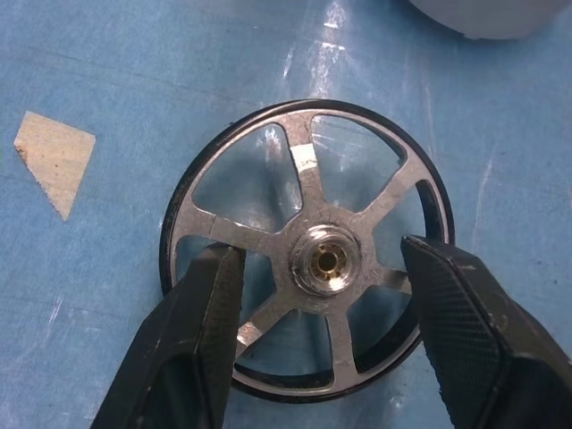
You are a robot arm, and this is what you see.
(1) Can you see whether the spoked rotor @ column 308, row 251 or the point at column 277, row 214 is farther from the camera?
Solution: point at column 277, row 214
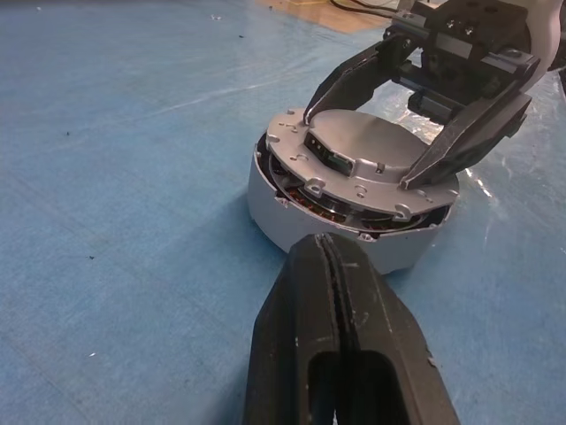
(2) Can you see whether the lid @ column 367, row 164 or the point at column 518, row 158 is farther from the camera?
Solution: point at column 518, row 158
